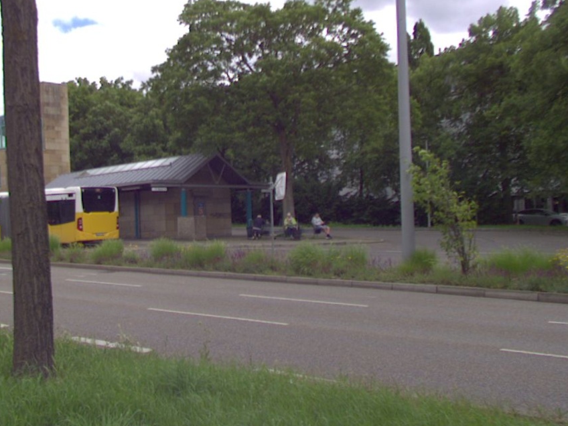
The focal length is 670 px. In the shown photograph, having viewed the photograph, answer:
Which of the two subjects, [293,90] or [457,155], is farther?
[457,155]

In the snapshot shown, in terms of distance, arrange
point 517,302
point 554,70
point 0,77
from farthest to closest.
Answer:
1. point 554,70
2. point 517,302
3. point 0,77

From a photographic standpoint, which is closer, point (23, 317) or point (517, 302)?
point (23, 317)

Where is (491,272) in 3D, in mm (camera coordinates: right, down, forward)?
(4252, 1202, 14943)

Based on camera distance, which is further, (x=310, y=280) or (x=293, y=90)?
(x=293, y=90)

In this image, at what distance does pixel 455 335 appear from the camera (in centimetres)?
950

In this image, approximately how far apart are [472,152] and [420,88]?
5.72 m

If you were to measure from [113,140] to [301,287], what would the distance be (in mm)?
54621

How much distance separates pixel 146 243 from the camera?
34.9 meters

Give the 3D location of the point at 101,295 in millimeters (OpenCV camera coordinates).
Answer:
(-3932, 1727, 14006)

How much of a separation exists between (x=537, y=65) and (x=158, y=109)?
1558 inches

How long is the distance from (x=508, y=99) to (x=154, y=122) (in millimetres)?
32782

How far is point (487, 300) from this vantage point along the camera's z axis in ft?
46.1

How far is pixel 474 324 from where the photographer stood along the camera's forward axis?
10.6 meters

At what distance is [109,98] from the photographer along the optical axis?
69944 mm

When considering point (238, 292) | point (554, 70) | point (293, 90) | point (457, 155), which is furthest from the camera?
point (457, 155)

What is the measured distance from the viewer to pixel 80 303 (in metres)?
12.6

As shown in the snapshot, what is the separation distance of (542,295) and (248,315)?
6.35 meters

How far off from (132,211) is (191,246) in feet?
64.0

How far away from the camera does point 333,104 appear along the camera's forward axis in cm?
3399

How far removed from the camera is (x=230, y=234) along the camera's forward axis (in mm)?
41282

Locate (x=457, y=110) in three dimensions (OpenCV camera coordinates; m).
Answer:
(11.53, -6.83, 48.26)

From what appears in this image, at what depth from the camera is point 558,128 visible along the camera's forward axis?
121 ft
